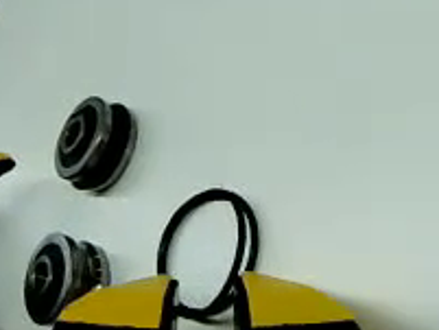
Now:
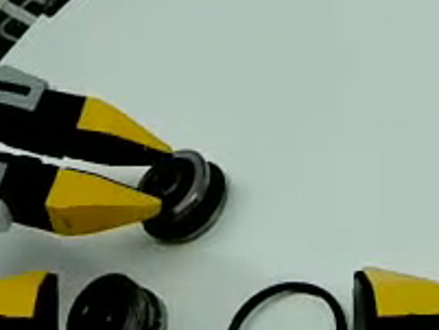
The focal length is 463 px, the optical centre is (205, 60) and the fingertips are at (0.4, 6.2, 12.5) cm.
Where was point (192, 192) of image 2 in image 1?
[97, 136]
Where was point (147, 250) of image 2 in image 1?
[77, 202]
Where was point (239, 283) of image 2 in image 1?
[160, 207]
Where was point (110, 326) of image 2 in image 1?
[54, 286]
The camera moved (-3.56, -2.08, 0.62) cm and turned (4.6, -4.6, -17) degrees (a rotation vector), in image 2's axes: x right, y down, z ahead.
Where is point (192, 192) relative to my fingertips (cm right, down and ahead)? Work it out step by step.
In image 1: (97, 136)
Lens distortion: small
Corrected for the turn = (97, 136) rotated by (-4.6, 4.6, 17) degrees = (111, 143)
Disparity in x = 111 − 192 = -81 px
Pixels from centre = 111 − 205 = -94 px
Depth = (focal length × move right − pixels from centre × move ahead) ÷ disparity = (463 × (-3.56) − (-94) × 0.62) ÷ (-81) = (-1648.28 − (-58.28)) ÷ (-81) = -1590 ÷ (-81) = 19.6 cm
Right of the camera ≈ -0.6 cm
Down from the camera ≈ 5.8 cm
From the fingertips = (right, down, depth) − fingertips = (-0.6, 5.8, 19.6) − (0.4, 6.2, 12.5) = (-1.0, -0.4, 7.1) cm
Between the fingers? no
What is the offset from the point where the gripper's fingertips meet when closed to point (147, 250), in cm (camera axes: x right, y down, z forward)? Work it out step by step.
In image 1: (77, 202)
Lens distortion: too large to triangulate
Depth ≈ 20.4 cm
Right of the camera ≈ -2.7 cm
Down from the camera ≈ 8.9 cm
From the fingertips = (right, down, depth) − fingertips = (-2.7, 8.9, 20.4) − (0.4, 6.2, 12.5) = (-3.1, 2.7, 7.9) cm
Between the fingers? no
